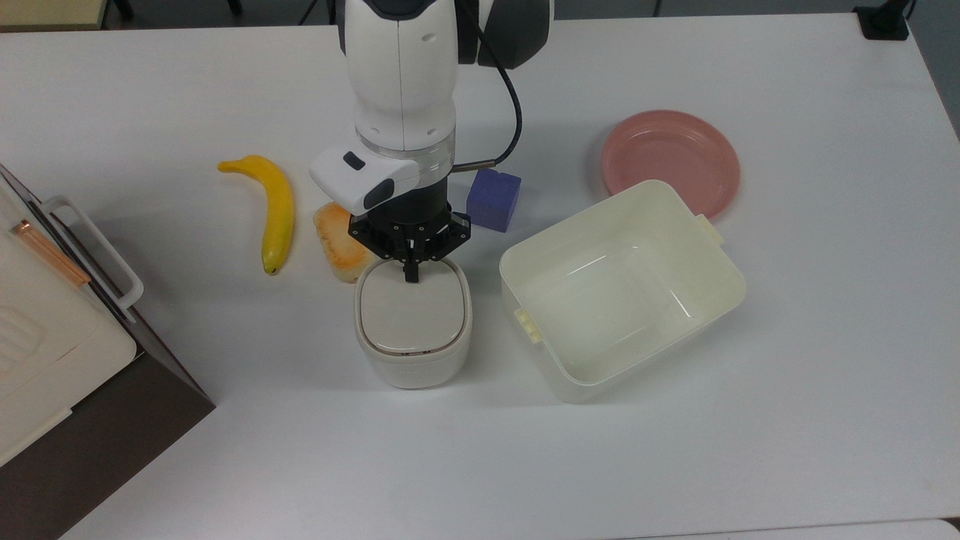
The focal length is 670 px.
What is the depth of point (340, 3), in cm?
54.4
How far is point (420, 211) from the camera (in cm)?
62.4
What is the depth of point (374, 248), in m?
0.704
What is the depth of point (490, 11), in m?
0.551
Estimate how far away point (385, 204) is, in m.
0.620
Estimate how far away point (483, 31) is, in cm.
56.1
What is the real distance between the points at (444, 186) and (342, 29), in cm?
16.3
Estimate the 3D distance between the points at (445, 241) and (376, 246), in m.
0.073
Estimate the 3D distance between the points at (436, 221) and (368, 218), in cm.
6.9
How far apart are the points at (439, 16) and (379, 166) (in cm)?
13.6
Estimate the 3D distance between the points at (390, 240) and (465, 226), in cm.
8.8
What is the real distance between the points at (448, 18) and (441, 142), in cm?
10.9
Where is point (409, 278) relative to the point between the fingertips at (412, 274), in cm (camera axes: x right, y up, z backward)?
-0.2, -0.4, 1.3
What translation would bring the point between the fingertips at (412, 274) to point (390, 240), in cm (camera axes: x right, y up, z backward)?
-2.0, 3.8, 4.1
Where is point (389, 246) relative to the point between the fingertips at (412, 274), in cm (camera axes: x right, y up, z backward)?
-2.0, 3.1, 4.7
